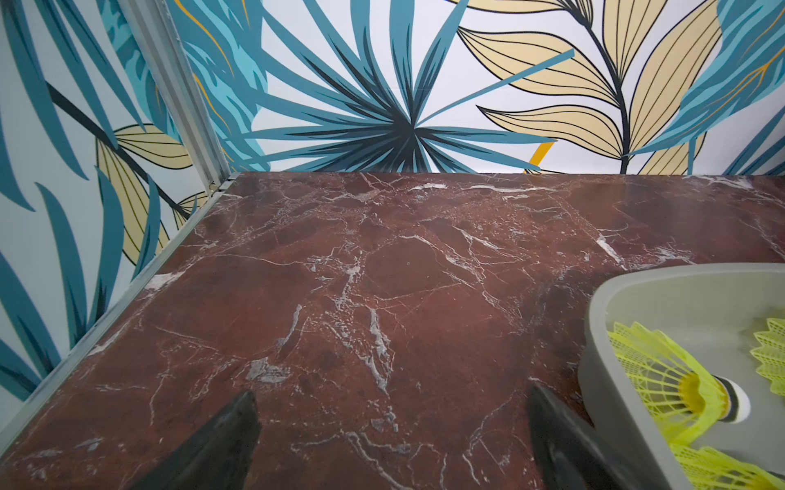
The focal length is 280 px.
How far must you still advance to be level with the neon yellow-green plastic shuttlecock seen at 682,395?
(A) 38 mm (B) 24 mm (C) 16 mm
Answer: (A)
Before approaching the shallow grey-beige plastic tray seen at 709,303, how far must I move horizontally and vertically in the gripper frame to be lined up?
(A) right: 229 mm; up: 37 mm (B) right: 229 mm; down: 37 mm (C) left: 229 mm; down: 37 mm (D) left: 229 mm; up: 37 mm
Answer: (B)
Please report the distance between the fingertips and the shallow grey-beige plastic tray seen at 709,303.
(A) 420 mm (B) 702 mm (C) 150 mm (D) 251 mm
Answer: (D)
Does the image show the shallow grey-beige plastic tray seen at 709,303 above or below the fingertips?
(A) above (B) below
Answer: (A)
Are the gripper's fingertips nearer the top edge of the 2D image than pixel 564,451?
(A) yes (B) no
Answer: (A)
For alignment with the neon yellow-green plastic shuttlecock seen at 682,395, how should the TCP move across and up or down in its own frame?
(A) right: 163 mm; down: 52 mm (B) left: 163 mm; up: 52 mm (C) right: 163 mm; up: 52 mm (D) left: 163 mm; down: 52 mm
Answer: (A)
